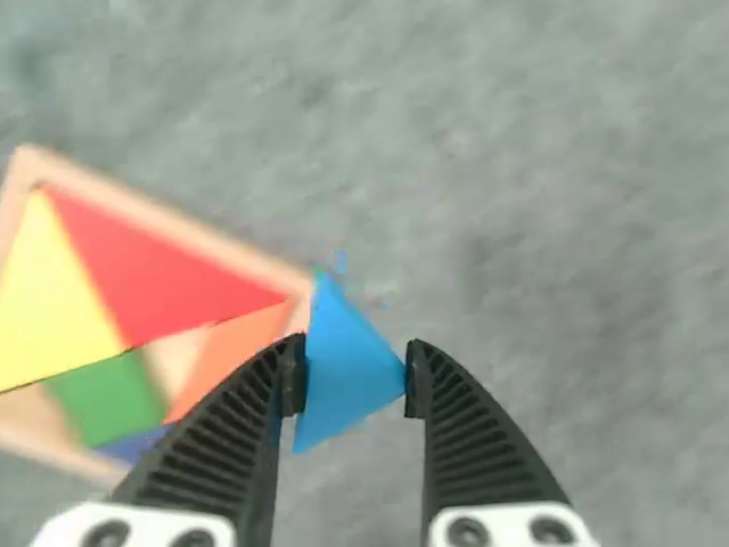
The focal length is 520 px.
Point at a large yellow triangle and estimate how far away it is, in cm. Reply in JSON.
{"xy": [57, 327], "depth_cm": 21.4}
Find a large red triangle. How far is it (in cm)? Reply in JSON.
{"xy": [161, 290], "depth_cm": 21.5}
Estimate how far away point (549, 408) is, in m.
0.254
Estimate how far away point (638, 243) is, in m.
0.235
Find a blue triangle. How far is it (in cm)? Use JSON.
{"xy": [355, 370], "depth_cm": 12.9}
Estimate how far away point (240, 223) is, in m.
0.213
